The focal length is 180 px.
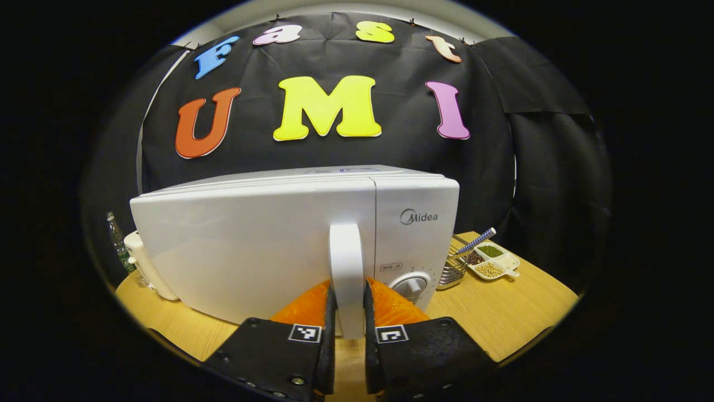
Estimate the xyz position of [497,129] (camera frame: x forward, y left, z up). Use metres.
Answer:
(0.547, -0.643, 0.382)

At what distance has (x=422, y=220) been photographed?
125 millimetres

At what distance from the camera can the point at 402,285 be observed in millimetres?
138

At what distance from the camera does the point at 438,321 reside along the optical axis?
6.5 cm

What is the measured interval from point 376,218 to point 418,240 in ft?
0.135

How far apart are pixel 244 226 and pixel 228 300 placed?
0.390 feet

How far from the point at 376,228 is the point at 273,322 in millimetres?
95

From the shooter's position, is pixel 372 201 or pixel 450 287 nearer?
pixel 372 201

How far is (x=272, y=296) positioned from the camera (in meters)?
0.133

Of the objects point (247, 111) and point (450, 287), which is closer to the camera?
point (450, 287)

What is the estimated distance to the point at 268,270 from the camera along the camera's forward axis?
12.5cm

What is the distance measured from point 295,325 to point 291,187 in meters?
0.095

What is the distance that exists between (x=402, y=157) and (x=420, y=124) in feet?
0.530

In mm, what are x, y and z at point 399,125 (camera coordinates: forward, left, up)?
(542, -151, 300)

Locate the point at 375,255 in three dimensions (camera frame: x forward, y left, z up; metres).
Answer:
(0.129, -0.015, -0.045)

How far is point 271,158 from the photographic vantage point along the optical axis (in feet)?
1.628

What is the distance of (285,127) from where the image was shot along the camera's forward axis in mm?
487

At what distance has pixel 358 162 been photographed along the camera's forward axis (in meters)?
0.547

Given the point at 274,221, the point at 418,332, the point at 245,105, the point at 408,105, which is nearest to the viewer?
the point at 418,332

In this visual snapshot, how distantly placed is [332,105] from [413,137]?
300 mm

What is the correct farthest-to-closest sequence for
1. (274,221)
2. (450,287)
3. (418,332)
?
(450,287)
(274,221)
(418,332)

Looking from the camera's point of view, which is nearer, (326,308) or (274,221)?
(326,308)

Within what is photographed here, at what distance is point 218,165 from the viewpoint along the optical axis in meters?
0.446
